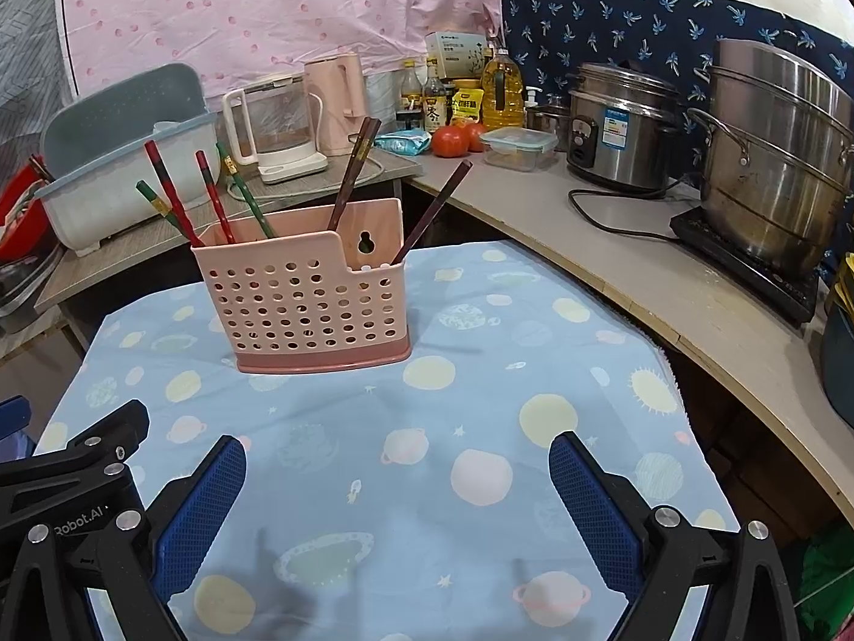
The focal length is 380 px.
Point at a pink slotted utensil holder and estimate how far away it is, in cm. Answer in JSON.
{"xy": [296, 300], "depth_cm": 31.7}
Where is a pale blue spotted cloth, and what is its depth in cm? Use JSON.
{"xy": [397, 561], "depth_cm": 22.2}
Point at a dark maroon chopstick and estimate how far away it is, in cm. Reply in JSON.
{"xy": [151, 146], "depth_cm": 22.4}
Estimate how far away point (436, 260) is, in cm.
52.2
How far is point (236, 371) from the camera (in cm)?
37.1
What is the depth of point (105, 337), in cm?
44.3
